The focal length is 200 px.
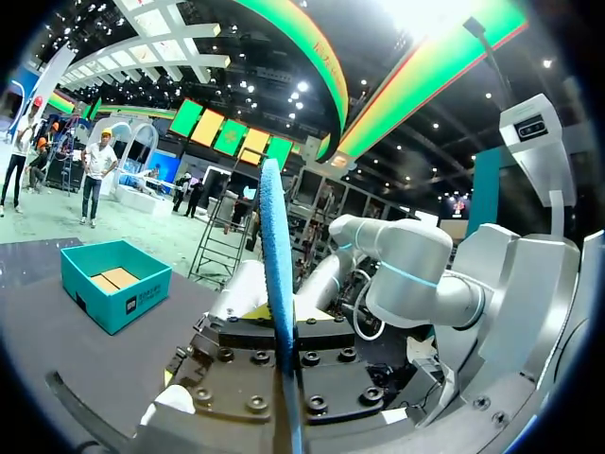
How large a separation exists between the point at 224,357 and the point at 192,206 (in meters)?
7.04

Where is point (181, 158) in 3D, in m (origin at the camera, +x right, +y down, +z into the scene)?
(-4.241, -2.515, 6.238)

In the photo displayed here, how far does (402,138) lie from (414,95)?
2.35 metres

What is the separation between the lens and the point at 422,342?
155.4 centimetres

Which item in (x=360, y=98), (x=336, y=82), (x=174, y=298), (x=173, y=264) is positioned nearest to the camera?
(x=174, y=298)

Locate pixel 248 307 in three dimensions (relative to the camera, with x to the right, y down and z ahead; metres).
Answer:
(-0.104, 0.178, 0.403)

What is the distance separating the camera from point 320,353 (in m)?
0.07

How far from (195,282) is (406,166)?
7343 mm

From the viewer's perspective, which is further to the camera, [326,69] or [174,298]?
[326,69]

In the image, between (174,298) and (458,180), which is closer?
(174,298)

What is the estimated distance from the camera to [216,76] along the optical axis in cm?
457.9

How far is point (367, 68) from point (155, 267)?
510.5 cm

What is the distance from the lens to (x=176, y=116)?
5.61m

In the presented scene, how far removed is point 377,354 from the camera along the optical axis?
200.3 cm

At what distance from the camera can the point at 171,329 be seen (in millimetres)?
502

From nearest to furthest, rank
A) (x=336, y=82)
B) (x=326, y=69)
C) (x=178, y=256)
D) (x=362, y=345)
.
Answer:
(x=362, y=345) < (x=178, y=256) < (x=326, y=69) < (x=336, y=82)

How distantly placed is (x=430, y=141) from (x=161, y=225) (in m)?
7.78

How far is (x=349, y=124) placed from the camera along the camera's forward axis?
5223mm

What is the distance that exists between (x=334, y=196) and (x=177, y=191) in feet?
19.38

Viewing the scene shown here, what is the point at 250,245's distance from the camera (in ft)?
18.00

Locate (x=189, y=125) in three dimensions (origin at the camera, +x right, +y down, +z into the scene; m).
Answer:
(-3.852, -3.668, 5.860)

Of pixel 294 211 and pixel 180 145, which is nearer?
pixel 294 211

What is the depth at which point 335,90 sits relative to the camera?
3.87 metres
